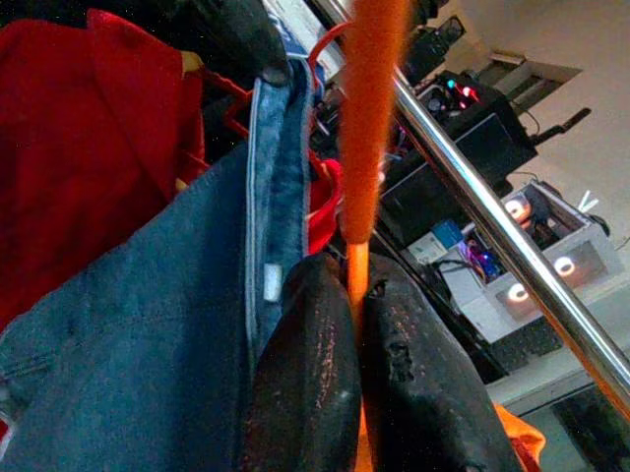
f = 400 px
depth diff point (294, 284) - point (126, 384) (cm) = -8
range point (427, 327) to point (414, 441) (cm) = 2
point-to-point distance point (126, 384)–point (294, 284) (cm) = 12
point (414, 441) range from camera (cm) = 6
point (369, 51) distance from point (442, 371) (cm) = 5
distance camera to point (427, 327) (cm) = 7
